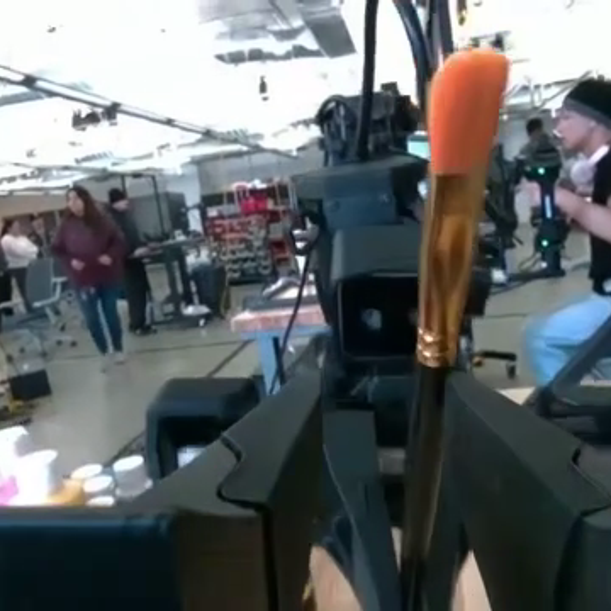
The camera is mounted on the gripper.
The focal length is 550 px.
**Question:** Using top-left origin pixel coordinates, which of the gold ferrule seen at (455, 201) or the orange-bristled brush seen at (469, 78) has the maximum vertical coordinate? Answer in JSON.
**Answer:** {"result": "the gold ferrule"}

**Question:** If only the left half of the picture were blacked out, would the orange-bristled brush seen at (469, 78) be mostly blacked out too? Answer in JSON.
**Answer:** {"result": "no"}

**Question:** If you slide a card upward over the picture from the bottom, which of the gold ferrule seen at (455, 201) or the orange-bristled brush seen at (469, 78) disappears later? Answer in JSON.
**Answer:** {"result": "the orange-bristled brush"}

